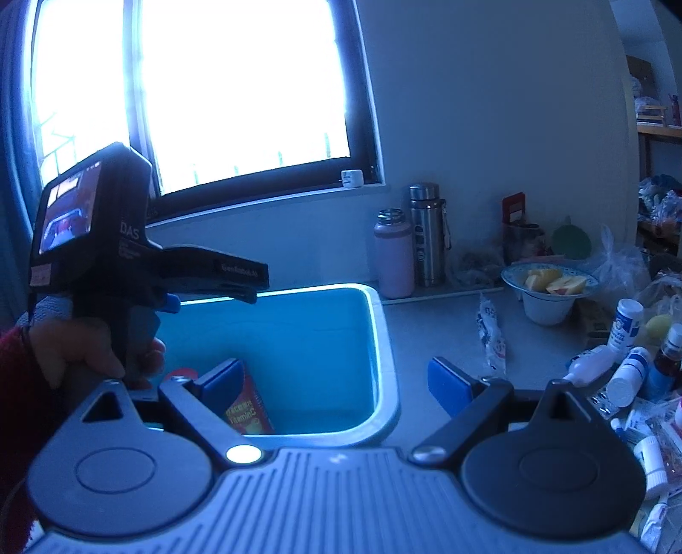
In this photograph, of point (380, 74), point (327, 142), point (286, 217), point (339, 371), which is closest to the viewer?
point (339, 371)

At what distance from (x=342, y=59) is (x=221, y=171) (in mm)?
501

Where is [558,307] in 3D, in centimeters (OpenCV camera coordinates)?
(38.8, 3.7, 46.0)

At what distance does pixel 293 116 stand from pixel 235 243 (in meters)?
0.411

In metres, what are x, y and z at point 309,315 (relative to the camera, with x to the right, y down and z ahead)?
(-0.031, 0.035, 0.373)

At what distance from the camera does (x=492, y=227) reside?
718 mm

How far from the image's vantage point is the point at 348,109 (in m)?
0.770

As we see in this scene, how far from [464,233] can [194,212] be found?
73.6 centimetres

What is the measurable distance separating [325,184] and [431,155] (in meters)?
0.306

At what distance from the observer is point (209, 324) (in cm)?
38.7

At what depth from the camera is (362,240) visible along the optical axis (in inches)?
30.51

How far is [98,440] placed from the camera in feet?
0.159

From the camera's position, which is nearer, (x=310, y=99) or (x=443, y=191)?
(x=443, y=191)

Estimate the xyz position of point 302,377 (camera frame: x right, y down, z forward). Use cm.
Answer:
(-4.3, 11.7, 39.7)

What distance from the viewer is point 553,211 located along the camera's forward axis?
2.226 feet

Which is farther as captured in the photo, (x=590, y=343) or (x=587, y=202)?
(x=587, y=202)

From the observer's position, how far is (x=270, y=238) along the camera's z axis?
0.791 m

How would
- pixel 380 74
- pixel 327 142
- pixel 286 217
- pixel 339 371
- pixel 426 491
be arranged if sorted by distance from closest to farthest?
pixel 426 491 < pixel 339 371 < pixel 380 74 < pixel 286 217 < pixel 327 142

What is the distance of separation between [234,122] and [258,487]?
1.010 m

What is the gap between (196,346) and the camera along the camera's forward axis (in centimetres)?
39.4

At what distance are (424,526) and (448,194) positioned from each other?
75.6 centimetres

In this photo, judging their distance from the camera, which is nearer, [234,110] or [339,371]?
[339,371]

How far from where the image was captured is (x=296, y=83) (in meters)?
0.794
